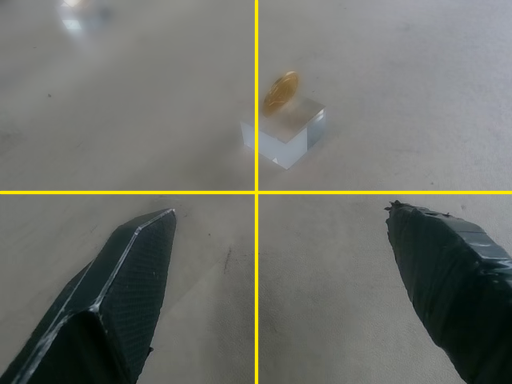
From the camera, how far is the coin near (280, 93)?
0.146 meters
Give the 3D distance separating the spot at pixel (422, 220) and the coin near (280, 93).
0.089 meters
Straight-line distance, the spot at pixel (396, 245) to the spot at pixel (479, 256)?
0.031 meters
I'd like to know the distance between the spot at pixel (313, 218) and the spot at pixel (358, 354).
0.050 meters
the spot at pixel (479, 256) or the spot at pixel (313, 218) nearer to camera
the spot at pixel (479, 256)
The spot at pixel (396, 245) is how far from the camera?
0.095 meters
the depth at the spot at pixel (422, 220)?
0.083 meters
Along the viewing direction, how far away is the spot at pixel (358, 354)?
0.092 meters
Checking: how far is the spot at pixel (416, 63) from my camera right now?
0.175 meters
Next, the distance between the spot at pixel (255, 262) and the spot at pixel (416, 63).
0.147 meters
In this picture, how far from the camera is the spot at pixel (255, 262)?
0.114 meters
